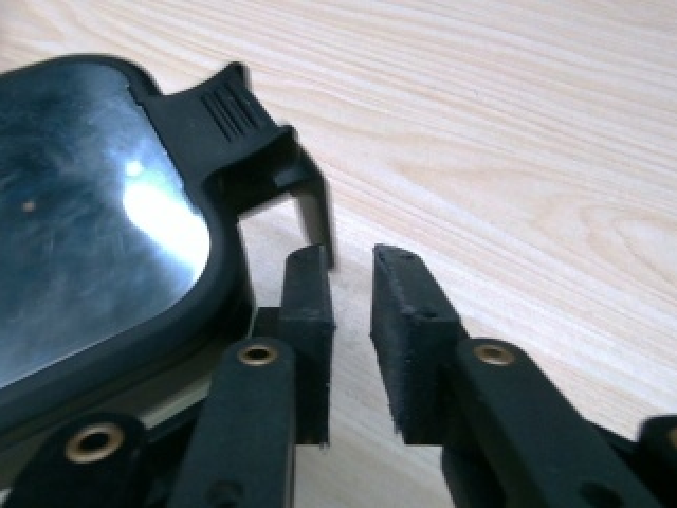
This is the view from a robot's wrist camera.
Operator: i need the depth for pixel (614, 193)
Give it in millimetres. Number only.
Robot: 198
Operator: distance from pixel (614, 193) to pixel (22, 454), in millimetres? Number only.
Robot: 216
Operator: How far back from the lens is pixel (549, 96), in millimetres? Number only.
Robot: 231
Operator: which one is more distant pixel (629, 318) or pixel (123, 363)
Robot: pixel (629, 318)
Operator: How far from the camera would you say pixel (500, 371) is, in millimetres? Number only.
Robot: 68
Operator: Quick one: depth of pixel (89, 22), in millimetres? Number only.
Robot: 252
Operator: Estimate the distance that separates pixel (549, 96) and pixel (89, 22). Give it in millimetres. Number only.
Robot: 252
